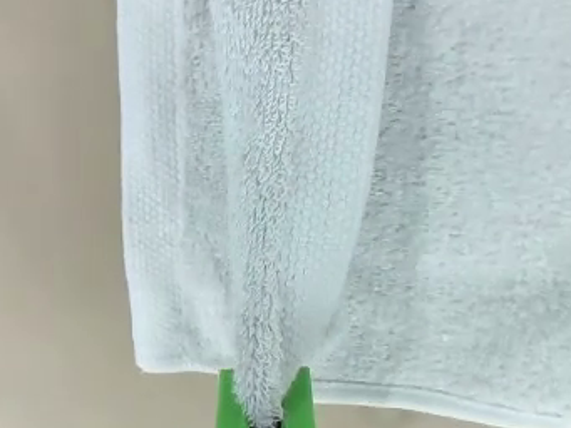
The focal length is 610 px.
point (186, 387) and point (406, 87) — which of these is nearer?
point (406, 87)

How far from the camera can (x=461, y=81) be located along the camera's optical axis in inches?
5.97

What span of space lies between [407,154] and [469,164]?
17 mm

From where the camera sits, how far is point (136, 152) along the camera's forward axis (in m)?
0.171

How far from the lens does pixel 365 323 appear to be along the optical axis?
0.175 meters

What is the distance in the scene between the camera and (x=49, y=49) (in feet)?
0.532

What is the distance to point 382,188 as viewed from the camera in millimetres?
162

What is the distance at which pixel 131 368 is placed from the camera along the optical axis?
0.657 feet

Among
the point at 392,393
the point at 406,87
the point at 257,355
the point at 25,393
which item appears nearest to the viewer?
the point at 257,355

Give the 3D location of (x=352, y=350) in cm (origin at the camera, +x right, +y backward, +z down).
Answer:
(2.0, -17.8, 4.1)

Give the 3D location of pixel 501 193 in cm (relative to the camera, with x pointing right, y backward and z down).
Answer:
(6.0, -16.1, -0.6)

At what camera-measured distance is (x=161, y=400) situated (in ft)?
0.671

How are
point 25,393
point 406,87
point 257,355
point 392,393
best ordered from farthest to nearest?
point 25,393
point 392,393
point 406,87
point 257,355

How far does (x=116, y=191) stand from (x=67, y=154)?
0.019 m

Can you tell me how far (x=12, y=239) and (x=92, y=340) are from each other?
4.4cm

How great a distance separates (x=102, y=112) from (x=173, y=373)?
9.0cm

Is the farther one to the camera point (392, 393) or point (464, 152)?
point (392, 393)

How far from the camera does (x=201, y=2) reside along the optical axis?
15.3 centimetres

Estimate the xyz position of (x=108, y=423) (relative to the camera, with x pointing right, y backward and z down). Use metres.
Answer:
(-0.066, -0.210, 0.078)

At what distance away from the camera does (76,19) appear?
15.9 centimetres

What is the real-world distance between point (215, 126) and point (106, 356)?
0.091 meters

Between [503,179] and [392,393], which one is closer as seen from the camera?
[503,179]

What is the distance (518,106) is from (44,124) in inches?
5.31
